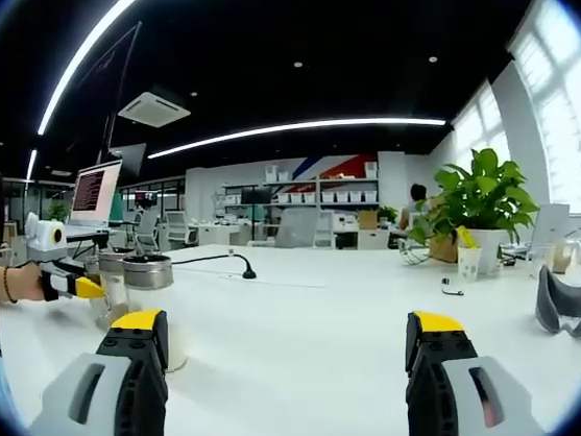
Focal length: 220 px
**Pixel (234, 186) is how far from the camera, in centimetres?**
Approximately 543.3 cm.

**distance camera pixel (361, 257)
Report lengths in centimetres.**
Approximately 87.0 cm.

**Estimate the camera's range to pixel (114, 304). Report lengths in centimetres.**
Approximately 18.2 cm.

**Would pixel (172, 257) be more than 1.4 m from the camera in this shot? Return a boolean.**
False

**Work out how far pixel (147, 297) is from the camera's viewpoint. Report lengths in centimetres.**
Approximately 16.2 cm.

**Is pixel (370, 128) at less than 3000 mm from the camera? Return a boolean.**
False

